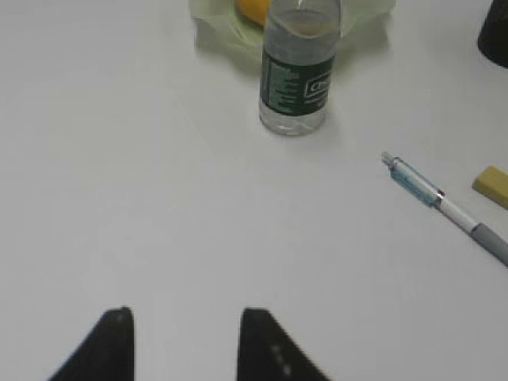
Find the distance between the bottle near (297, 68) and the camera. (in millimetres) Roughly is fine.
447

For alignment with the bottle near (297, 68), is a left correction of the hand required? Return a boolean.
false

